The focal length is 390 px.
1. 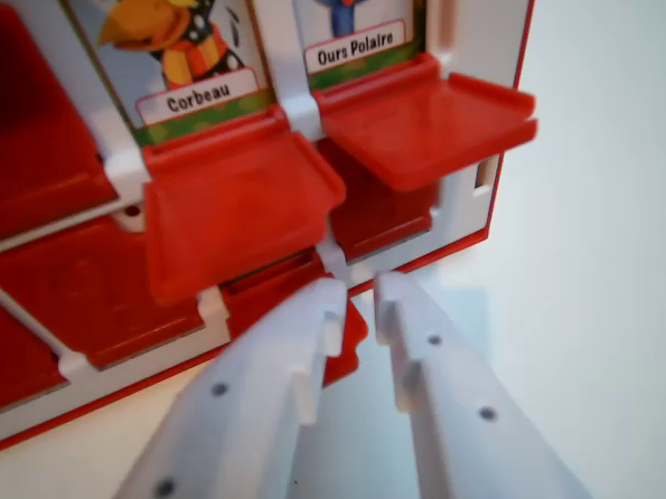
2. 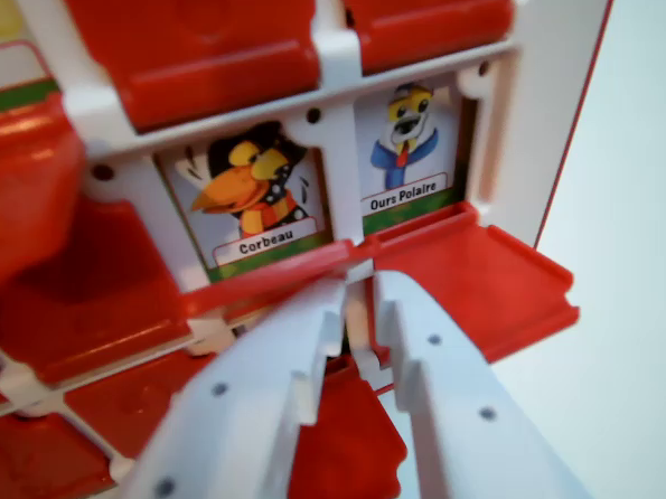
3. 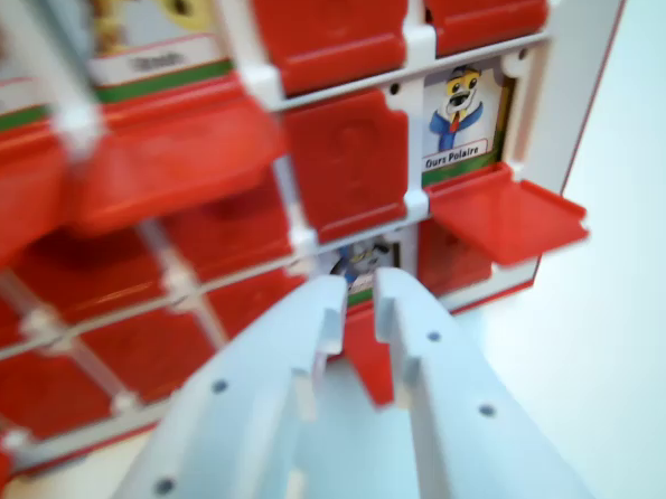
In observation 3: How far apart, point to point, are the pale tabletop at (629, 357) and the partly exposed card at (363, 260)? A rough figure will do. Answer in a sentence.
I get 13 cm.
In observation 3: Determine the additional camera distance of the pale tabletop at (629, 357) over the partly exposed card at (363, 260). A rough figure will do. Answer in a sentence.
My estimate is 4 cm.
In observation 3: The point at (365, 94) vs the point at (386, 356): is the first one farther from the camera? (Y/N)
N
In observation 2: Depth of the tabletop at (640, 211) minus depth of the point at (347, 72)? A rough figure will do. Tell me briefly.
Close to 10 cm.
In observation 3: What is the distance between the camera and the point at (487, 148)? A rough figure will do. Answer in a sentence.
It's about 11 cm away.
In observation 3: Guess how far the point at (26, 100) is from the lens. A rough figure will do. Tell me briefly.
Around 6 cm.
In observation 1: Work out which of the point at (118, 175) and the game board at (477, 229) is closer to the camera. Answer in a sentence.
The point at (118, 175) is closer to the camera.
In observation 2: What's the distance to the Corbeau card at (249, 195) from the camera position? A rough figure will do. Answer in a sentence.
It's about 7 cm away.
